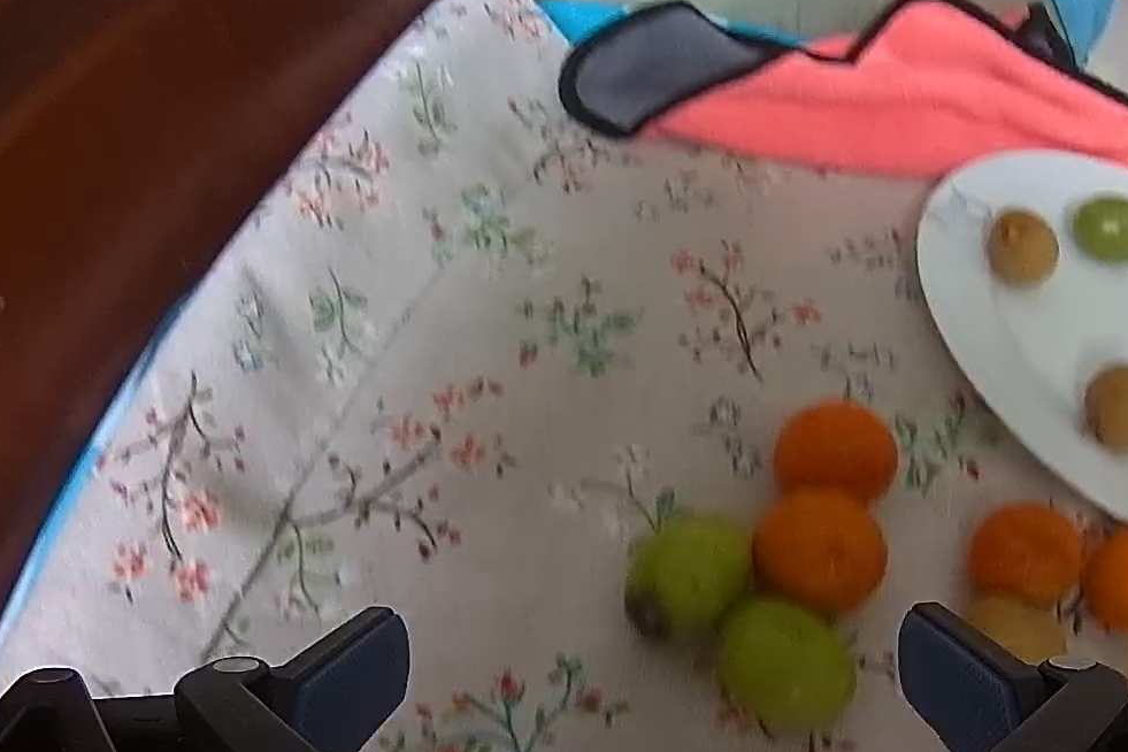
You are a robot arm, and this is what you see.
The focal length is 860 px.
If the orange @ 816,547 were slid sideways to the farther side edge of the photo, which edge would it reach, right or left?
left

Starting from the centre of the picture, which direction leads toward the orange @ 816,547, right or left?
right

